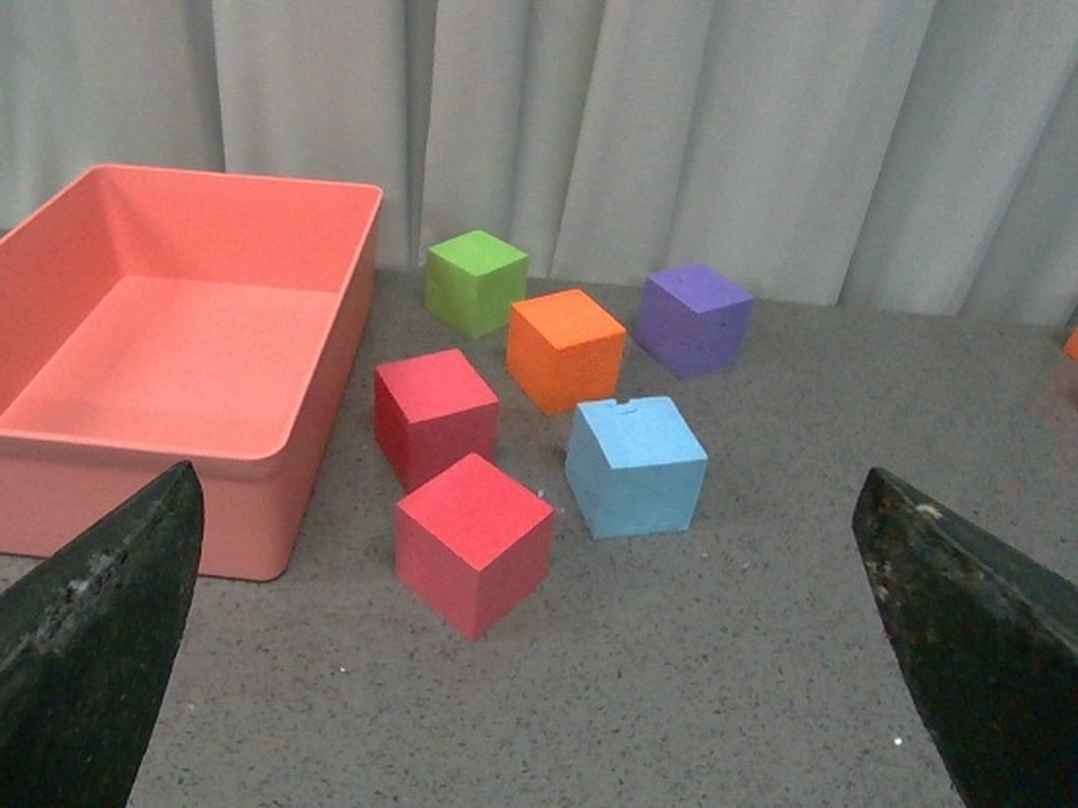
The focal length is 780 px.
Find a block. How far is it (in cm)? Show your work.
Pixel: (472, 529)
Edges: (419, 487), (527, 595)
Size in pixels = √((527 - 419)² + (595 - 487)²) = 153 px
Actual size ≈ 8.3 cm
Depth = focal length × actual size / size in pixels = 780 × 8.3 / 153 = 42.3 cm
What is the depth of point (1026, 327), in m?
0.714
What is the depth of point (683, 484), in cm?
45.2
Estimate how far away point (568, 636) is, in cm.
40.8
